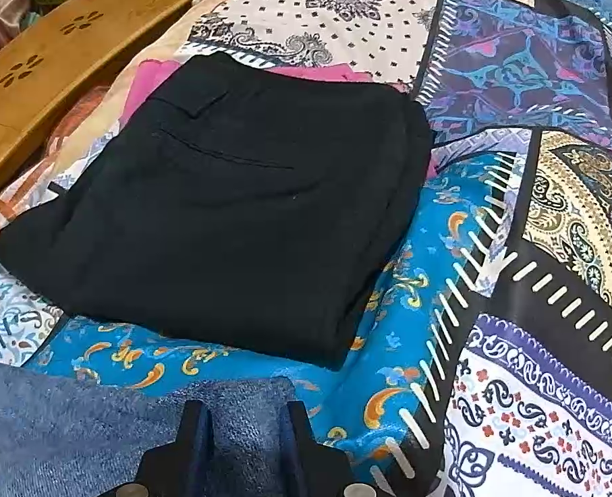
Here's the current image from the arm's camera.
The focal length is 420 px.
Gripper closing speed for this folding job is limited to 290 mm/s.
### i need the depth for the spot at pixel 197,151
roughly 0.275 m

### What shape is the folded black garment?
It is roughly a four-sided shape with a corner sticking out on the left.

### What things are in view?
A folded black garment, something pink under it, blue denim, a patterned bedspread, a wooden piece with cutouts and dark gripper fingers are in view.

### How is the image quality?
The photo is fairly clear but a little soft and grainy.

### Which of the two, the bedspread located at 590,407 or the spot at pixel 241,85, is further from the camera?
the spot at pixel 241,85

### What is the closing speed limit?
290 mm/s

### How far into the scene is the black pants located at 239,204, counting from the camera?
roughly 0.241 m

